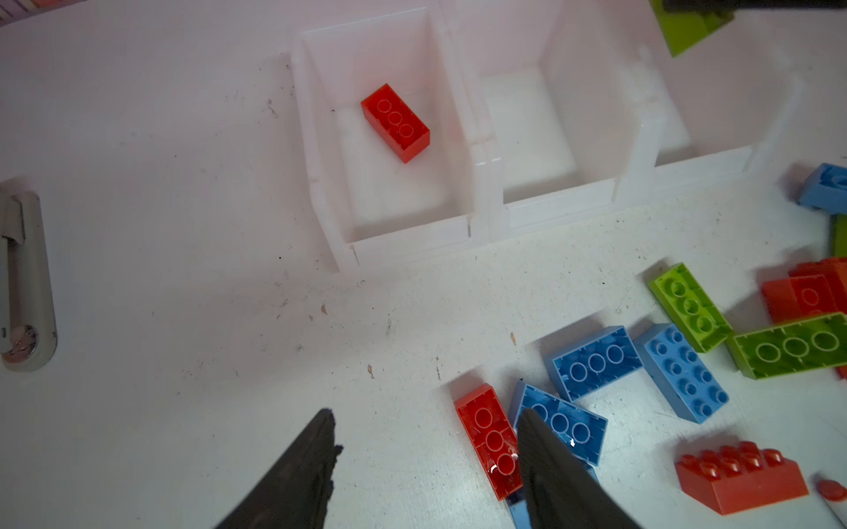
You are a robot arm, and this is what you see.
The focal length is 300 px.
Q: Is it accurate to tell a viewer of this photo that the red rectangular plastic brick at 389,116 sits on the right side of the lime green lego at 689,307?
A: No.
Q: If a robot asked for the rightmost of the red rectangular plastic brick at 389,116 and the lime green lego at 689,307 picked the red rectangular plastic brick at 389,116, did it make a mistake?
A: Yes.
